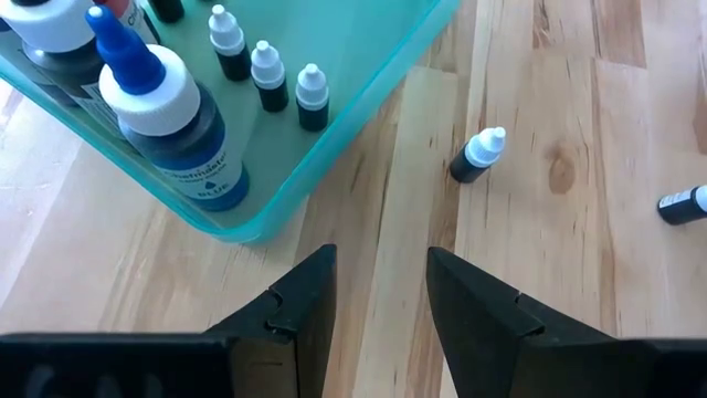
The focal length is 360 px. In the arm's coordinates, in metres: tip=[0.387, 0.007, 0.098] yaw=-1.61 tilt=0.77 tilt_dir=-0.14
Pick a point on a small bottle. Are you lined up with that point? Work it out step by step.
Small bottle: pixel (477, 156)
Spot straight below the gripper: (359, 306)
Gap right in the picture ≈ 0.061 m
Gap up in the picture ≈ 0.073 m
Picture right, in the arm's axes = (cos(yaw), sin(yaw)) = (cos(-1.61), sin(-1.61)) = (-0.039, -0.999)
Picture up, in the arm's axes = (-sin(yaw), cos(yaw)) = (0.999, -0.039)
Move = gap right · picture right + gap up · picture up = 0.061 · (-0.039, -0.999) + 0.073 · (0.999, -0.039) = (0.071, -0.064) m
Target = tip + move = (0.387, 0.007) + (0.071, -0.064) = (0.458, -0.057) m
Length of the move = √(0.071² + (-0.064)²) = 0.096 m
Lined up (within 0.02 m)? 0.096 ≥ 0.02, so no
